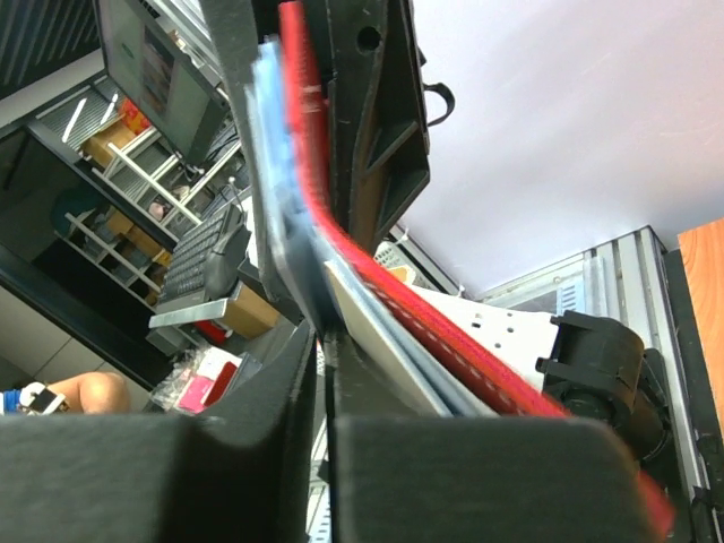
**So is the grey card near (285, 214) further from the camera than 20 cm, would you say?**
No.

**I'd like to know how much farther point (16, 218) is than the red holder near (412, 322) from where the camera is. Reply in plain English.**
377.1 cm behind.

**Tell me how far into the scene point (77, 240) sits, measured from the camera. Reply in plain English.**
It's 419.5 cm away.

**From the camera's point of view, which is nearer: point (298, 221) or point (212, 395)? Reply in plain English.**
Point (298, 221) is closer.

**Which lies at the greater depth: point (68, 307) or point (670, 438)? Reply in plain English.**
Point (68, 307) sits farther back.

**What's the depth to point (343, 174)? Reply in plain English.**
15.6 cm.

